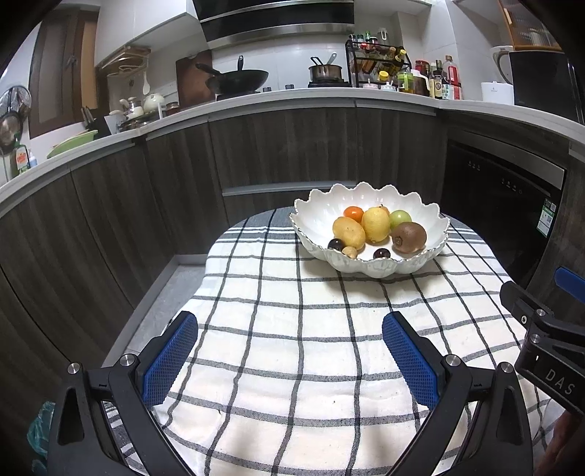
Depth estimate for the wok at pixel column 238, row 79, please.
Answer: 796mm
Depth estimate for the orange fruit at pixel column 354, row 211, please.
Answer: 424mm
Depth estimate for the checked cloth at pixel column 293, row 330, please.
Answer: 258mm
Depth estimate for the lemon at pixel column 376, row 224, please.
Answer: 362mm
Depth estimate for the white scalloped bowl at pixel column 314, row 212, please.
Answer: 441mm
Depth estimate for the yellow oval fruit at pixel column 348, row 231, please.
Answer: 369mm
